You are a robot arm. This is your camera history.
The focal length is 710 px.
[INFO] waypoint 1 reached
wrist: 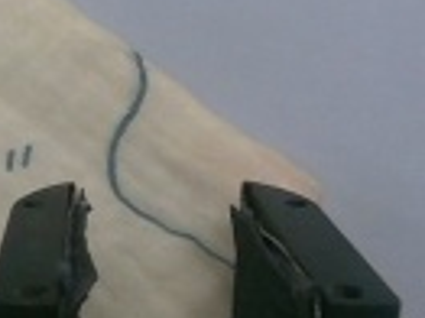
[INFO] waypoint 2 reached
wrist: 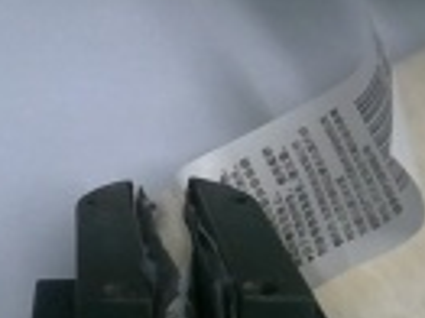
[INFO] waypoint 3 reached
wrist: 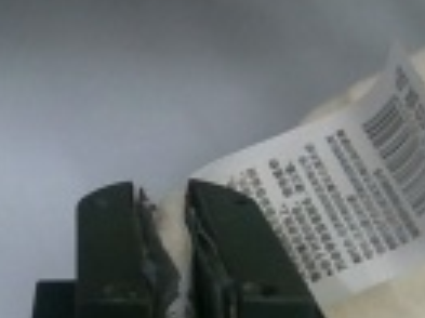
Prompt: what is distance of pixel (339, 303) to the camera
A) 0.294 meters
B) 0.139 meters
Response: B

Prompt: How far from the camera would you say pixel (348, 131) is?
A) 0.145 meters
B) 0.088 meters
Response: A

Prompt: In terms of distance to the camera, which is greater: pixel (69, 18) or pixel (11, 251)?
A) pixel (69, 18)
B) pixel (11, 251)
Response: A

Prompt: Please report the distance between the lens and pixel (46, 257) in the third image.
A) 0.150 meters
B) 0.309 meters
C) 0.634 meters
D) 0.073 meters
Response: A

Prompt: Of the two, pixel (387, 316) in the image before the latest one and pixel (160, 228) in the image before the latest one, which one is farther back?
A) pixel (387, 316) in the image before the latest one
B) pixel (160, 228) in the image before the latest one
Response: A

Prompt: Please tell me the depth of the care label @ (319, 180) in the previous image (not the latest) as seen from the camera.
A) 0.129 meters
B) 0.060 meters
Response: A

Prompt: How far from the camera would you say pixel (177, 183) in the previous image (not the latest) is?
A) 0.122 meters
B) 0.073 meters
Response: A

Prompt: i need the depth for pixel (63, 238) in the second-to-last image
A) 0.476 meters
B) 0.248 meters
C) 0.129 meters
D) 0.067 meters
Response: C

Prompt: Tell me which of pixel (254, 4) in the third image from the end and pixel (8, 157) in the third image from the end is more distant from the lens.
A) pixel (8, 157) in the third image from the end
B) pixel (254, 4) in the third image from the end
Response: B

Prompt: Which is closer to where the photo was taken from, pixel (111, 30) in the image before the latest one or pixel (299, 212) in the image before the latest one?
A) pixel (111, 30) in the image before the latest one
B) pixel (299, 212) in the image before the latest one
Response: B

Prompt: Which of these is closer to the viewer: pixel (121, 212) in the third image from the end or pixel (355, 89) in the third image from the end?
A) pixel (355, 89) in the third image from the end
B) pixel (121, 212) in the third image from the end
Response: B

